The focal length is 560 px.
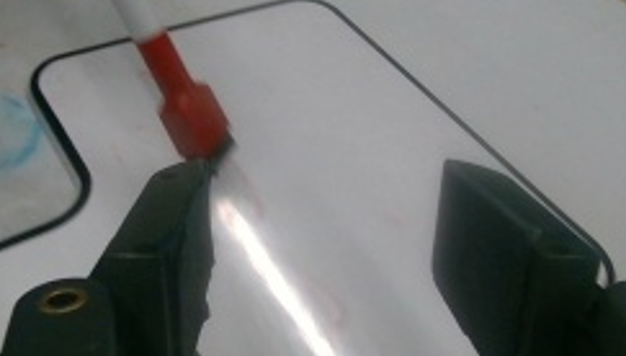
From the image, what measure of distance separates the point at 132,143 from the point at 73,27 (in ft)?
0.27

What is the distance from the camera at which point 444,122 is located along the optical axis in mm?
259

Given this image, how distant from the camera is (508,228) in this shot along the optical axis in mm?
80

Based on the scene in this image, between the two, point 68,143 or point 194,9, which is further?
point 194,9

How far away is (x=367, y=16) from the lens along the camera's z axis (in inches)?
12.18

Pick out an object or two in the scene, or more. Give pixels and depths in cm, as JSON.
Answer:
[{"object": "marker", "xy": [186, 109], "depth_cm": 17.9}, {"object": "board", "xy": [341, 83], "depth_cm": 26.1}]

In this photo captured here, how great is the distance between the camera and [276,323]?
0.578ft

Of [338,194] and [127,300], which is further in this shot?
[338,194]

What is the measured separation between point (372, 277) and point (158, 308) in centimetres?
13.4

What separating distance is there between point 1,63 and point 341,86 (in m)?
0.15

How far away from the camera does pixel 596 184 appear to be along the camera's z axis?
0.26 meters

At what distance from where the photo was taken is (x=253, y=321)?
17.5 cm

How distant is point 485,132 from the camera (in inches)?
10.45

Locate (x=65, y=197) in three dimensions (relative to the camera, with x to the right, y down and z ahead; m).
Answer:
(-0.088, 0.007, 0.194)

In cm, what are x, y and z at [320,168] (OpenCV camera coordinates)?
(0.3, -0.4, 22.3)

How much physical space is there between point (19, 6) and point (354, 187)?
17.8cm

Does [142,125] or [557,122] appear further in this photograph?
[557,122]

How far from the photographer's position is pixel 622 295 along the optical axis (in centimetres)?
7.1
